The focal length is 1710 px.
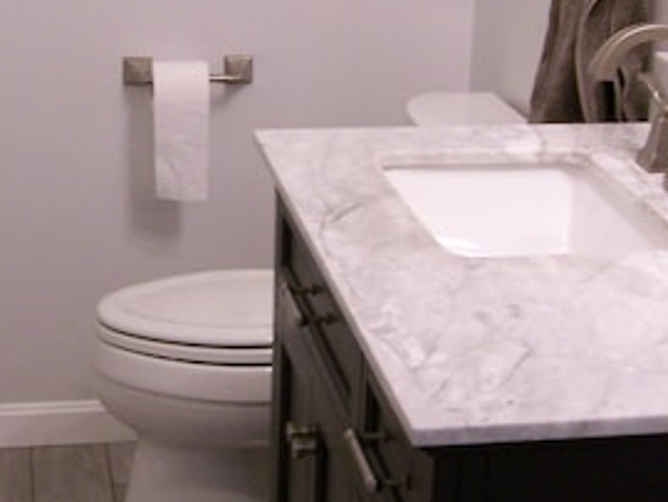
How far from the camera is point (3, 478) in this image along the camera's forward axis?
3.11 meters

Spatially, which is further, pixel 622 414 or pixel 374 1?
pixel 374 1

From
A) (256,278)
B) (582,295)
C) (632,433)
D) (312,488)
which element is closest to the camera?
(632,433)

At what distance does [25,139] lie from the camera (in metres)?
3.04

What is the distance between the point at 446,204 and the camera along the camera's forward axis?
2.02 metres

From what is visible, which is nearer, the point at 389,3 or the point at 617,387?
the point at 617,387

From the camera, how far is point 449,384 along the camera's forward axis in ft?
4.60

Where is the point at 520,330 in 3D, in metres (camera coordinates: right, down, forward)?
(0.16, 0.07, 1.52)

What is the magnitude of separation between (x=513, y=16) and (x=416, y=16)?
0.26 metres

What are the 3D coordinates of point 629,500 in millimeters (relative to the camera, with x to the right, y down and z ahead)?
(237, 201, 1395)

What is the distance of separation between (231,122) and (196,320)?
1.81 feet

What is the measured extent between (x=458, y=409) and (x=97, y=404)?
6.44 ft

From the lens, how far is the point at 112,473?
10.3 ft

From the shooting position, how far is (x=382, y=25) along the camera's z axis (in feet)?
10.1

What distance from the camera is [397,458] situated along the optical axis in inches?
59.7

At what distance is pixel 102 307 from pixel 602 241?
1.03 meters

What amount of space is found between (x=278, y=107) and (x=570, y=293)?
5.12 feet

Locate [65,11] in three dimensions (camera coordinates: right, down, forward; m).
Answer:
(-0.47, -0.42, 2.97)

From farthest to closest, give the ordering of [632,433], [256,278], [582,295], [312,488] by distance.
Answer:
[256,278], [312,488], [582,295], [632,433]

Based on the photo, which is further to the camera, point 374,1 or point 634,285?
point 374,1

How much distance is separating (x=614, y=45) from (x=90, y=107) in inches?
55.5

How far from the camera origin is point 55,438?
324 centimetres

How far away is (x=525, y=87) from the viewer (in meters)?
2.83
